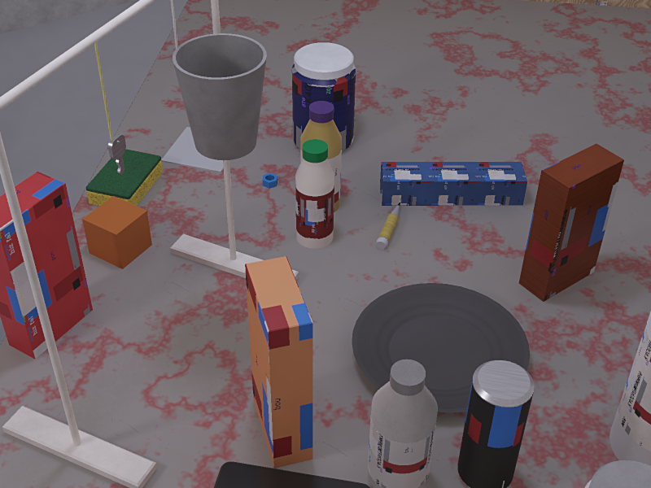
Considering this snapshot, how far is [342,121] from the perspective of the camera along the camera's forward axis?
124.2 centimetres

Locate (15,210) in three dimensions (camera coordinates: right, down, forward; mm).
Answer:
(-236, -26, 691)

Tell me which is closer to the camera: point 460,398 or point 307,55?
point 460,398

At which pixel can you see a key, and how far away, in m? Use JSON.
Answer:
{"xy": [117, 150], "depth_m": 0.792}

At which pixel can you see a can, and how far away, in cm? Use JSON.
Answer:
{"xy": [495, 424], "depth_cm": 78.6}

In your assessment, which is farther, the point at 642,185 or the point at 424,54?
the point at 424,54

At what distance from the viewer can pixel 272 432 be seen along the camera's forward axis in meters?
0.840

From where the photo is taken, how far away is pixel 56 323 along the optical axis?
3.241ft

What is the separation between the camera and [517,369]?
0.796m

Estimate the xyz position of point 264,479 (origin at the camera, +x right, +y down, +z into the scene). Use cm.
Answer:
(-5.7, 22.1, 85.5)

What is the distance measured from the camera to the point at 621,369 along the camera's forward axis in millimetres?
976

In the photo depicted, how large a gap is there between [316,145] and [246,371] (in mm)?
275

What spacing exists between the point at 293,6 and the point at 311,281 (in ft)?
2.399

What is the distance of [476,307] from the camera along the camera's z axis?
103.0cm

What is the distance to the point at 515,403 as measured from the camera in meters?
0.770

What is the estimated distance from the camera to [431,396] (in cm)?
80.0

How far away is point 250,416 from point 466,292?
29.2cm

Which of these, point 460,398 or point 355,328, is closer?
point 460,398

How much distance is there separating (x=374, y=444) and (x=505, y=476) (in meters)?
0.128
